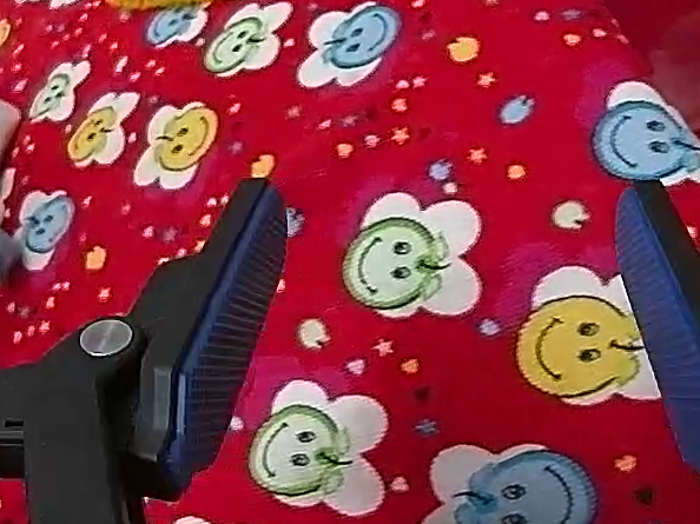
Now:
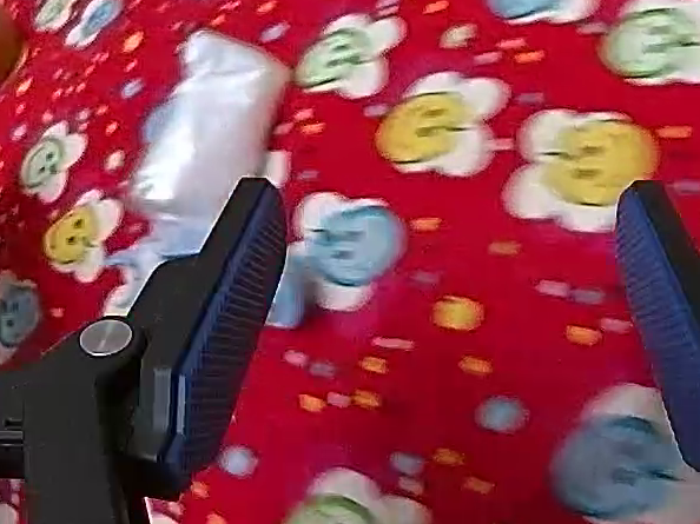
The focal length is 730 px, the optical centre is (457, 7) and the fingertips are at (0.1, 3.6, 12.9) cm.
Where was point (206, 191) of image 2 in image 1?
out of view
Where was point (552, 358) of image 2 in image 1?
[141, 281]
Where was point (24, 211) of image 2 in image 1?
out of view
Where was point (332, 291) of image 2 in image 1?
[32, 257]
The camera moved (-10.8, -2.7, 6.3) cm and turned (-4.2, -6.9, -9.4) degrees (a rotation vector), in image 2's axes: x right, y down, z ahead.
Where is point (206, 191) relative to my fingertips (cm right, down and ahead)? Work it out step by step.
Same point in image 1: out of view, so can't triangulate
Depth by eye ≈ 20.5 cm
Right of the camera ≈ -7.5 cm
Down from the camera ≈ 5.6 cm
Offset = (right, down, depth) - fingertips = (-7.5, 5.6, 20.5) - (0.1, 3.6, 12.9) = (-7.6, 2.0, 7.6) cm
Between the fingers? no
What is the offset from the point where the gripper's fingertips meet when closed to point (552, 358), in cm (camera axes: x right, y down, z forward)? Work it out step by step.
Same point in image 1: (141, 281)
Lens distortion: too large to triangulate
Depth by eye ≈ 15.8 cm
Right of the camera ≈ 2.2 cm
Down from the camera ≈ 8.4 cm
Offset = (right, down, depth) - fingertips = (2.2, 8.4, 15.8) - (0.1, 3.6, 12.9) = (2.1, 4.8, 2.9) cm
Between the fingers? no
